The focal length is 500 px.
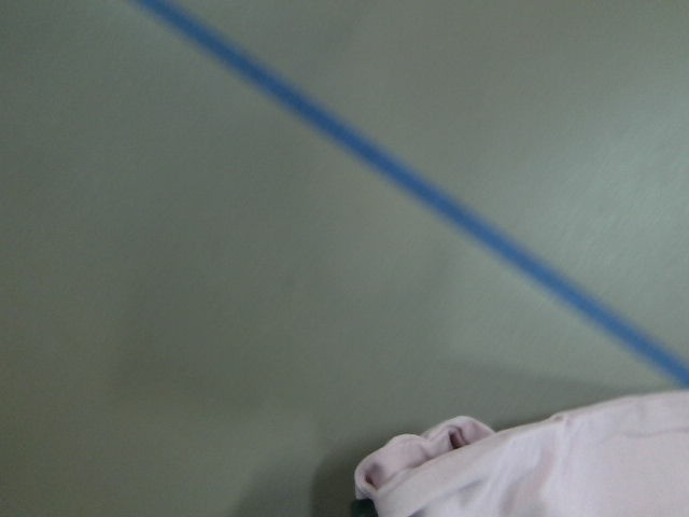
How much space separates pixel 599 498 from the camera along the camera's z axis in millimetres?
218

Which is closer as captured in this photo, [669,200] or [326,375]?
[326,375]

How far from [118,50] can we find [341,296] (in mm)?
158

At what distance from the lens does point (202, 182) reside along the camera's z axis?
229 millimetres

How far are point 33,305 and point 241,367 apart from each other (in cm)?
9.2

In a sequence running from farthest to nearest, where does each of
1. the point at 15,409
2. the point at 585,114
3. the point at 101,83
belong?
the point at 585,114
the point at 101,83
the point at 15,409

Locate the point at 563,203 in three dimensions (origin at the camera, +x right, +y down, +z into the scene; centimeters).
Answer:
(10.6, -2.8, 24.3)

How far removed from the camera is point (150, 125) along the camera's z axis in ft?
0.76

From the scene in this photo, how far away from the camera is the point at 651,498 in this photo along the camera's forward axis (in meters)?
0.22

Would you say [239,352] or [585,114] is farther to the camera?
[585,114]

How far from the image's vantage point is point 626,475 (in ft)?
0.73

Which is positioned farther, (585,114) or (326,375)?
(585,114)

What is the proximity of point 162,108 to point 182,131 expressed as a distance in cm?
1.5

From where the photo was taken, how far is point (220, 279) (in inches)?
8.73

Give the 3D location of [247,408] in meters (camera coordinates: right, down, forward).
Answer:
(-0.042, 0.063, 0.213)

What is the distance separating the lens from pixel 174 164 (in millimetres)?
229

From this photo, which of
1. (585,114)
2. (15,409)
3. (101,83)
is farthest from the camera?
(585,114)

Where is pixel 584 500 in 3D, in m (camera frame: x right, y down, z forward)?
(0.104, 0.104, 0.217)

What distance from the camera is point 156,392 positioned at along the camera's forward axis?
0.693 ft

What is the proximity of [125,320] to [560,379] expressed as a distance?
195 mm

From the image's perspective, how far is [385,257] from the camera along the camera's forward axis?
230mm

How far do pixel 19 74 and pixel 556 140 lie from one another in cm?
25.7

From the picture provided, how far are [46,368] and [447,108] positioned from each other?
0.707ft
